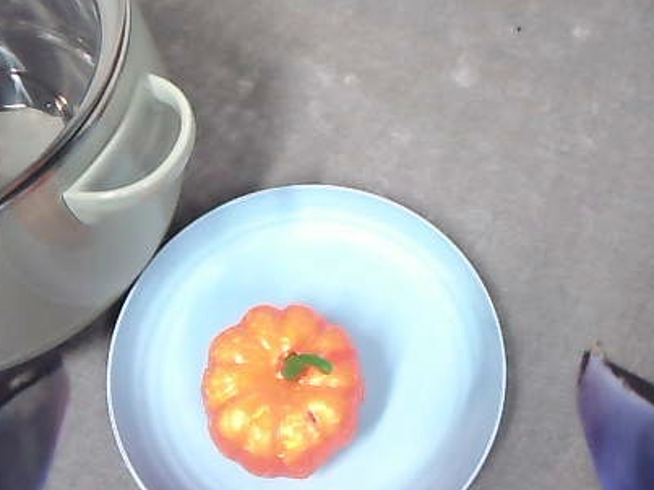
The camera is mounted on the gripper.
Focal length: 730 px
range to point <4, 351> (cm) ... 35
range to point <651, 296> (cm) ... 41
measured distance point <4, 351> to point <104, 266> (cm) ... 6
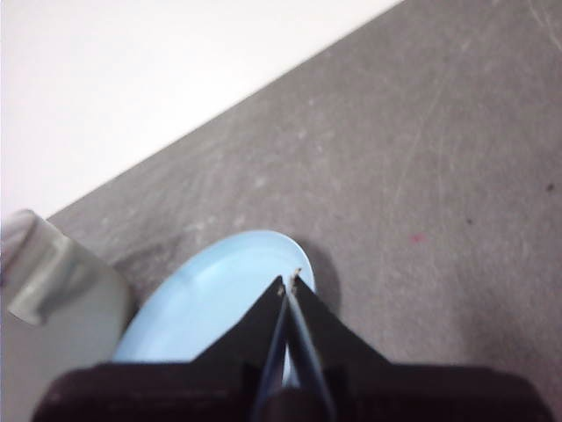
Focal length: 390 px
range to point <345, 367> (cm) ... 6
range to point <380, 184> (cm) ... 36
measured distance point <345, 367> to point <223, 403> (cm) ... 2
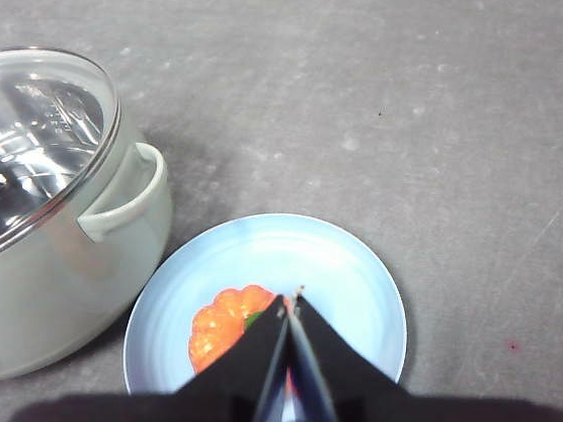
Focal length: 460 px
range to point <36, 187> (cm) ... 45
range to point <218, 160> (cm) ... 48
measured distance point <353, 187> to point <218, 160> (cm) ... 15
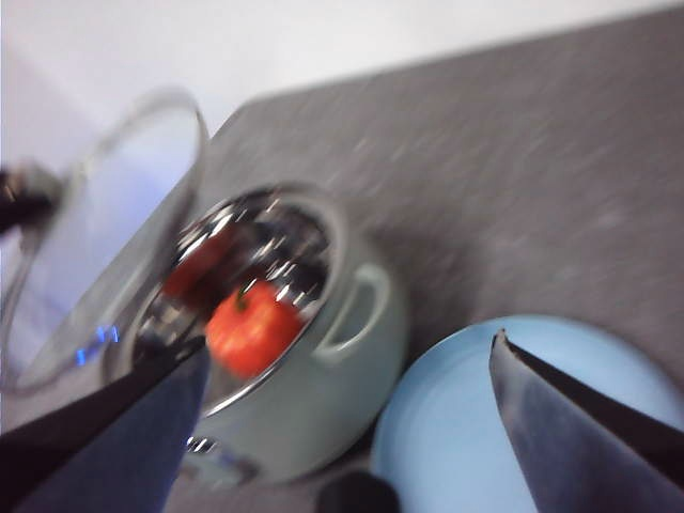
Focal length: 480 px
range to point <207, 400> (cm) ... 45
range to point <84, 57> (cm) ... 119
measured distance point <549, 187> to point <207, 400> (cm) ... 39
